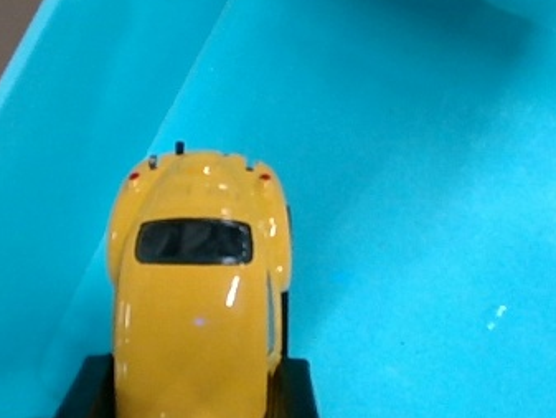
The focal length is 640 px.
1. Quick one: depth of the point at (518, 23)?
Approximately 24.8 cm
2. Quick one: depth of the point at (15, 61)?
Approximately 16.3 cm
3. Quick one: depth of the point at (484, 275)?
Approximately 24.3 cm
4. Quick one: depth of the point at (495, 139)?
Approximately 24.6 cm
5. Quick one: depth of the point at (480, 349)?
Approximately 24.1 cm
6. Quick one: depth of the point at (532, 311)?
Approximately 24.0 cm
